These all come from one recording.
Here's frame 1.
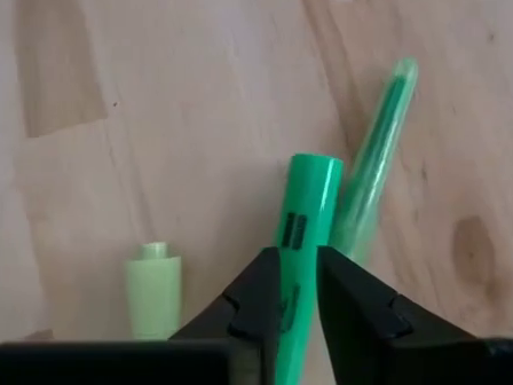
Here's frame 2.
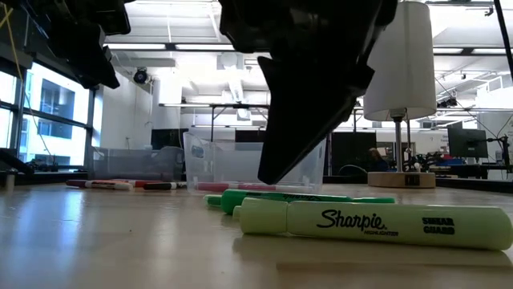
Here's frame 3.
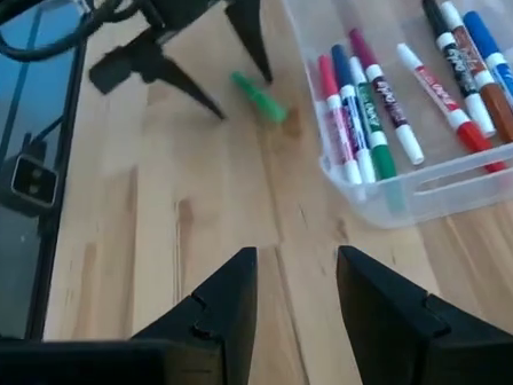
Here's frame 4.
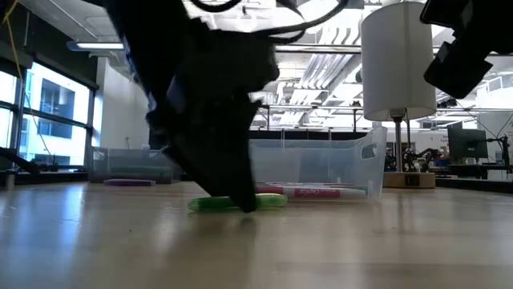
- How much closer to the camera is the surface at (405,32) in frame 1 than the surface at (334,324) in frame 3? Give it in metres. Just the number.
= 0.09
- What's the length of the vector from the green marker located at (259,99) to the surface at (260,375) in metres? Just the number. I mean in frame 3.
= 0.22
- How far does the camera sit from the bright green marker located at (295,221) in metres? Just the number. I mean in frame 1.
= 0.12
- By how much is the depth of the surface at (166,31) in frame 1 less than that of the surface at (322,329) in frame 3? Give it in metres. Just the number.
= 0.09
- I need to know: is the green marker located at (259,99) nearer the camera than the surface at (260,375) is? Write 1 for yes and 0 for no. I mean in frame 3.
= 0
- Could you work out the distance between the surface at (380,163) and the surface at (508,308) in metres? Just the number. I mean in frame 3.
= 0.11
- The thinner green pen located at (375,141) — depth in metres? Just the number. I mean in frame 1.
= 0.13
